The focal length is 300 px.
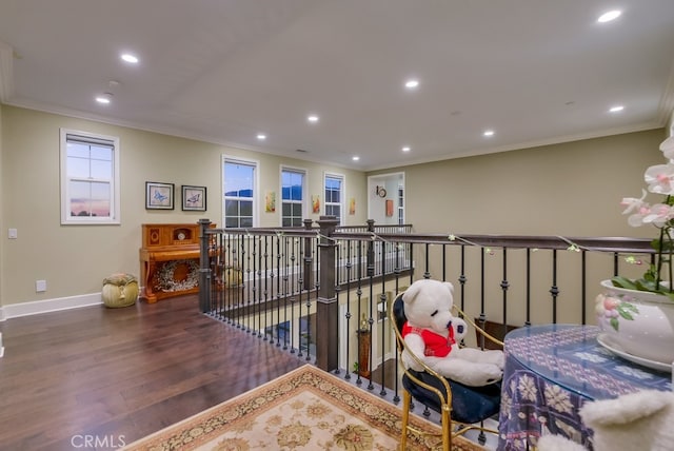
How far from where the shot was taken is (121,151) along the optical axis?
4.41 m

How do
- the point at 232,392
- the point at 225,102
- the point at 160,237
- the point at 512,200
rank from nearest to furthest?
the point at 232,392
the point at 225,102
the point at 160,237
the point at 512,200

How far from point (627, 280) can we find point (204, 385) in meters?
2.41

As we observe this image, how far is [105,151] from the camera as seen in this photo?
4.37 metres

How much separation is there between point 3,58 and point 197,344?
3.13 m

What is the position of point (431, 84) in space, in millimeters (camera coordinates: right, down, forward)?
(1061, -1583, 3379)

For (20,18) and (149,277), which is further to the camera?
(149,277)

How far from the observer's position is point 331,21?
2314 millimetres

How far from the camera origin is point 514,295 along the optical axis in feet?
19.5

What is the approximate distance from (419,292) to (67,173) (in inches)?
194

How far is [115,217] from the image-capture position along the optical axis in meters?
4.39

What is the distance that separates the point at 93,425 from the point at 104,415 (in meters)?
0.08

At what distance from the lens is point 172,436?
1629 mm

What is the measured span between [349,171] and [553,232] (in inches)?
186

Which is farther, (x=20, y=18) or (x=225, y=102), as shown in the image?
(x=225, y=102)

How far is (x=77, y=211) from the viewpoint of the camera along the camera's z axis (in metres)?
4.15

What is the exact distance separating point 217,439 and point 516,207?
247 inches

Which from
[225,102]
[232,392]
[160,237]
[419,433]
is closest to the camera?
[419,433]

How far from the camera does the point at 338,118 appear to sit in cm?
448

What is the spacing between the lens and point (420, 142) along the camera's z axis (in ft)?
19.4

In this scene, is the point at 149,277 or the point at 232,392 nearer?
the point at 232,392

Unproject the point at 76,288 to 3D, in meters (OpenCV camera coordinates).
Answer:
(-3.55, 0.85, 4.09)

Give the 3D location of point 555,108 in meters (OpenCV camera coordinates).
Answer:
(2.96, -1.59, 4.06)
